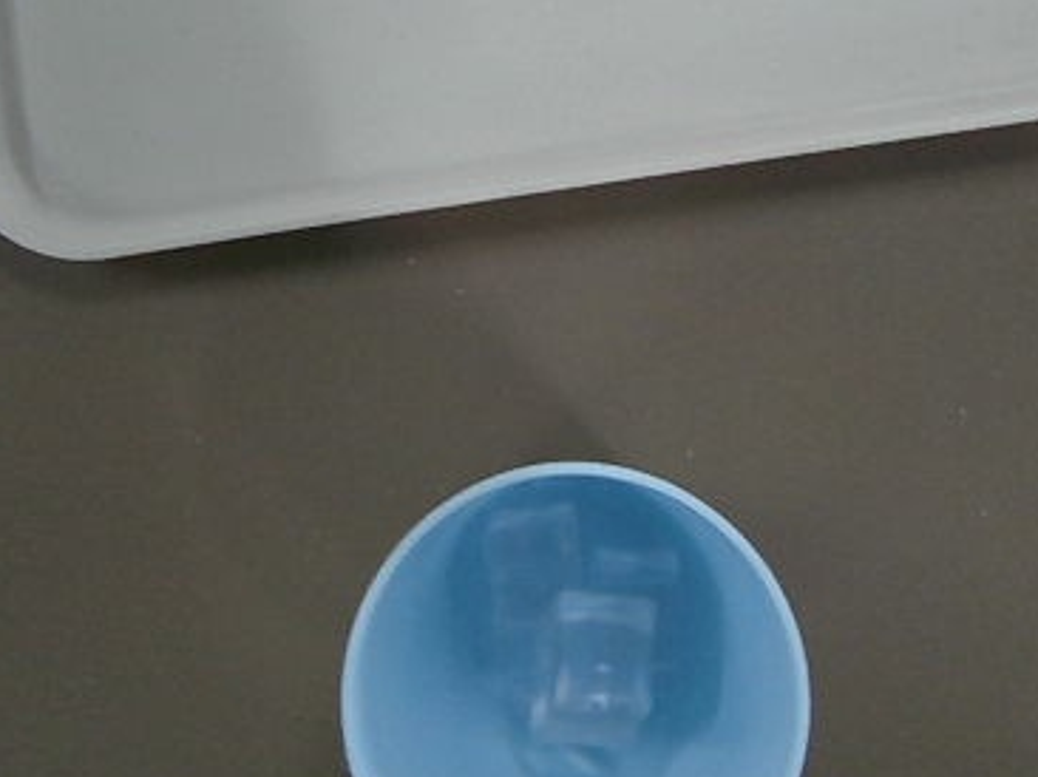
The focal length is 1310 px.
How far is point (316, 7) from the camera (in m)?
0.313
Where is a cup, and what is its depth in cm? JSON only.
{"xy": [579, 673], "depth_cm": 29.4}
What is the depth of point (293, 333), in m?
0.308
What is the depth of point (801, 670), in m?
0.218
